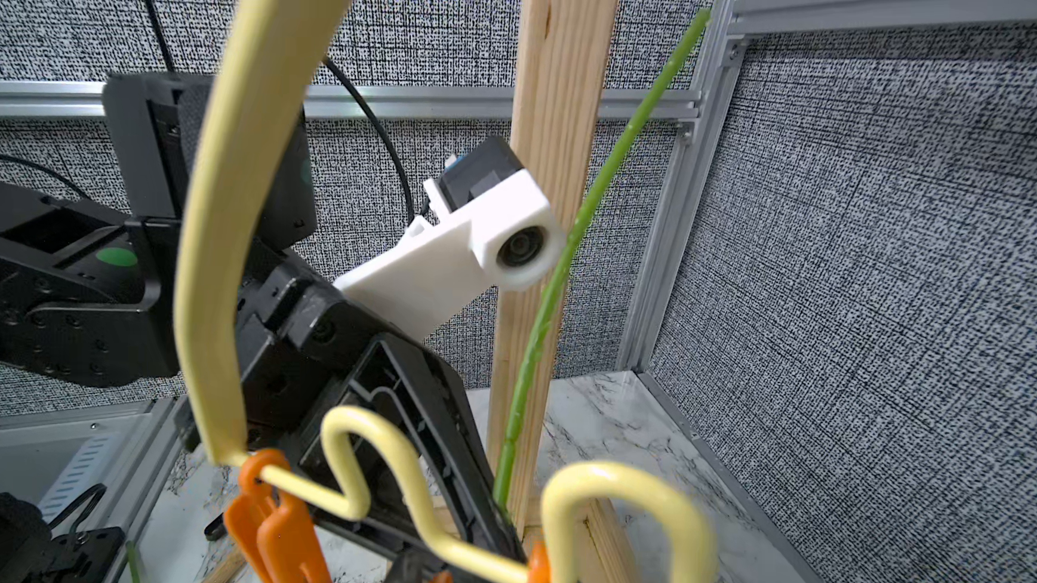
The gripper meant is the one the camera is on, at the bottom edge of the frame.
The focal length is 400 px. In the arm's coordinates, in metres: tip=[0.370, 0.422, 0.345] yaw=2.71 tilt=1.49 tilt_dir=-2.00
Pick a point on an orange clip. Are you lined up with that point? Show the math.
Orange clip: pixel (273, 531)
Where the gripper would land if it went straight down: below the image
Error right in the image ~ -0.058 m
Error up in the image ~ 0.016 m
Image right, in the arm's axes = (cos(yaw), sin(yaw)) = (cos(2.71), sin(2.71)) = (-0.908, 0.418)
Image up, in the arm's axes = (-sin(yaw), cos(yaw)) = (-0.418, -0.908)
Move = error right * image right + error up * image up = -0.058 * (-0.908, 0.418) + 0.016 * (-0.418, -0.908) = (0.046, -0.039) m
New position = tip + move = (0.370, 0.422) + (0.046, -0.039) = (0.416, 0.383) m
Distance to move = sqrt(0.046**2 + (-0.039)**2) = 0.060 m
Lined up (within 0.02 m)? 0.060 >= 0.02, so no
